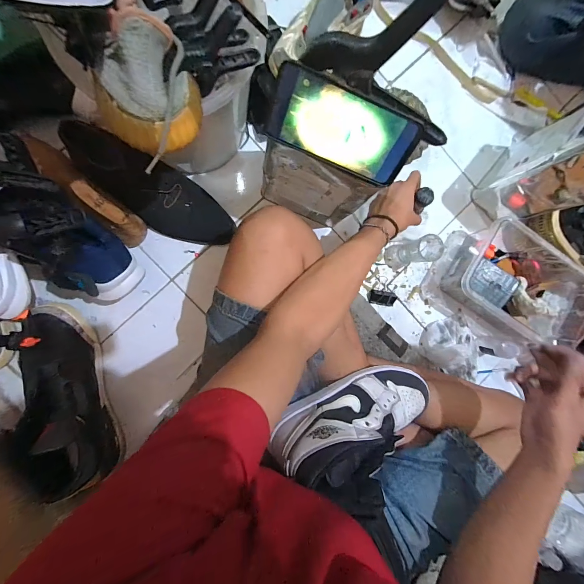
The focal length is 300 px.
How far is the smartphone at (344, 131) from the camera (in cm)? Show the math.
Opposite edges: (275, 88), (414, 149)
True span across the view ~ 17.3 cm
Apparent span = sqrt((414 - 275)**2 + (149 - 88)**2) = 152 px
Distance from the camera = focal length * true span / apparent span = 300 * 17.3 / 152 = 34.1 cm
